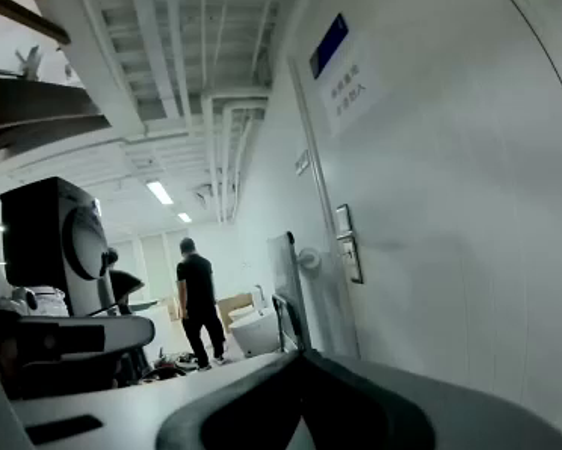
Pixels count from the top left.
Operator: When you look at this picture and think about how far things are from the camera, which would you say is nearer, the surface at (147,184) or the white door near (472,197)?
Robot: white door near (472,197)
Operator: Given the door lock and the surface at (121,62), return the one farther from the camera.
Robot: surface at (121,62)
